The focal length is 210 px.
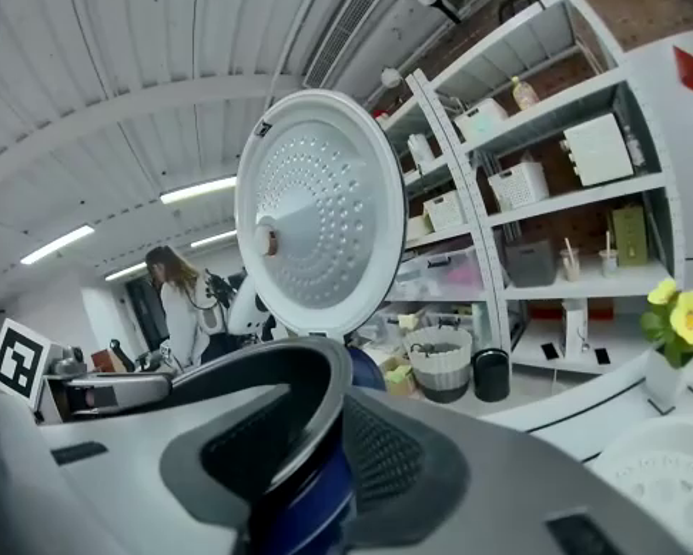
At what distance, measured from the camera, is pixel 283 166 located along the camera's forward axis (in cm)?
22.5

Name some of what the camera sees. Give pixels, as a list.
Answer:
- white perforated steamer tray (676,478)

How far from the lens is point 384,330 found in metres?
2.008

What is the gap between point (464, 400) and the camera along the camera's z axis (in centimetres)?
116.9

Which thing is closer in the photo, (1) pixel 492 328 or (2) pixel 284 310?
(2) pixel 284 310

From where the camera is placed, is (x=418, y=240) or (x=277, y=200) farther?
(x=418, y=240)

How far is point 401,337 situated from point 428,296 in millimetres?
513

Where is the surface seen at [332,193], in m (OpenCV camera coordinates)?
(-0.012, -0.079, 0.194)

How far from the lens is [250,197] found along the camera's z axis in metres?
0.280

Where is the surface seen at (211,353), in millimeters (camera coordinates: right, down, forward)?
(-707, 406, 968)

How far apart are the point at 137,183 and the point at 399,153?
3058mm

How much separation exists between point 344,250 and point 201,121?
248.3 centimetres

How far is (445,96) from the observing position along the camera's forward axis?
1183 millimetres

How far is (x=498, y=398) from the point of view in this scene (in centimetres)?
107.7

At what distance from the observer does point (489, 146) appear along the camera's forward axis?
1022 millimetres

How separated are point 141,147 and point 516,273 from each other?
10.656 feet

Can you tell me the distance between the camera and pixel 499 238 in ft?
4.533

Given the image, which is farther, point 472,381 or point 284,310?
point 472,381
